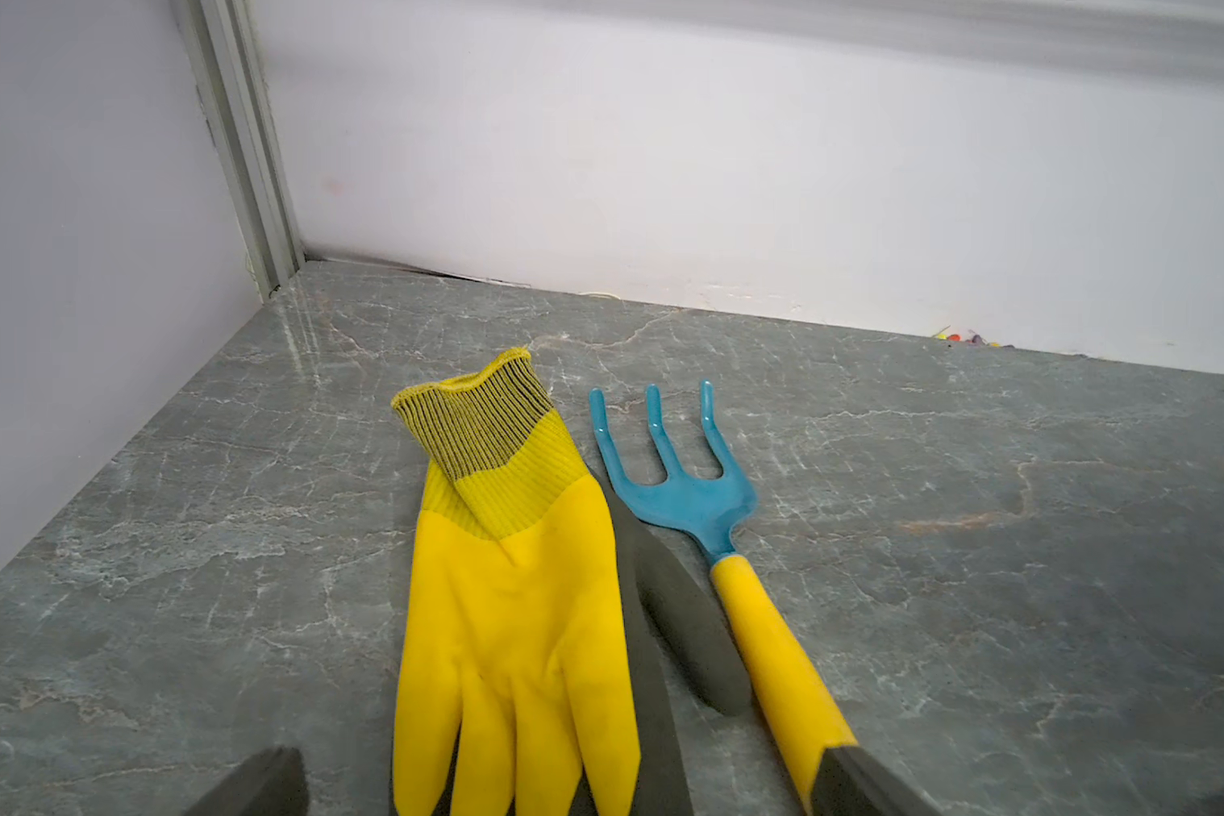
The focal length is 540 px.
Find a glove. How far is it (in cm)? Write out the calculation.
Pixel: (529, 678)
Endpoints: (403, 651), (738, 655)
Size in the image = √((738 - 403)² + (655 - 651)²) = 335 px
Physical size ≈ 12.1 cm
Depth = focal length · physical size / size in the image = 540 · 12.1 / 335 = 19.5 cm
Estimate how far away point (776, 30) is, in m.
0.339
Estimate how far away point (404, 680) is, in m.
0.187
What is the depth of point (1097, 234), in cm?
38.6
